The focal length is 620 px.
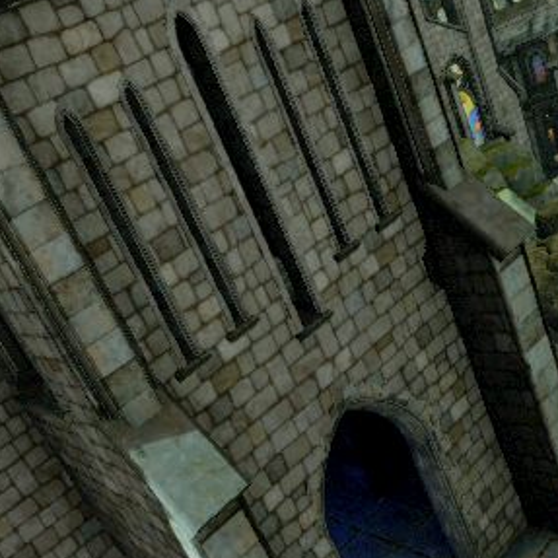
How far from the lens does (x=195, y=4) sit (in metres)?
8.61

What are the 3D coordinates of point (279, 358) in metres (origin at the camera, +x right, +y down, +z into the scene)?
(-0.06, 1.22, 9.22)

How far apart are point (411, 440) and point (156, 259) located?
6.07m

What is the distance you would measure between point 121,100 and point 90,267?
2.21 m

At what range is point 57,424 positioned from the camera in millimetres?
8835

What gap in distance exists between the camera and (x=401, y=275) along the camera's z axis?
10978 mm

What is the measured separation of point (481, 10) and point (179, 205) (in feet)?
118

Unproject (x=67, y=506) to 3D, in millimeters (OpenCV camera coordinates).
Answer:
(-3736, 4017, 10100)

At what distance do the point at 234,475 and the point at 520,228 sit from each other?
6435 millimetres

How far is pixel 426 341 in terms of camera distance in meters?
11.3

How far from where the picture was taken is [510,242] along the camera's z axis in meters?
10.6

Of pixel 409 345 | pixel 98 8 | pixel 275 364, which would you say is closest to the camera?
pixel 98 8

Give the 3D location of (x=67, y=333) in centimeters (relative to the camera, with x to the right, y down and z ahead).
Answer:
(-243, 63, 676)

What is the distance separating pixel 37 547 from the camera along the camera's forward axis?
9.67 metres

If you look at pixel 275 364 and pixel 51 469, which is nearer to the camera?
pixel 275 364

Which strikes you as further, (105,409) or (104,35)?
(104,35)

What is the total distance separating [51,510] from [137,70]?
7191 mm

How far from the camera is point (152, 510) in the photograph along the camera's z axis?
7458mm

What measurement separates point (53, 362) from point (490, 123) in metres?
37.3

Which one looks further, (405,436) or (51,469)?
(405,436)

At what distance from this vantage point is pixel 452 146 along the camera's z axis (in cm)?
1105

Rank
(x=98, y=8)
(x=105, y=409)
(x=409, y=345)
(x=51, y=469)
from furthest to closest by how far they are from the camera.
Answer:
(x=409, y=345) → (x=51, y=469) → (x=98, y=8) → (x=105, y=409)

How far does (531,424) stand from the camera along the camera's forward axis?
1184 centimetres
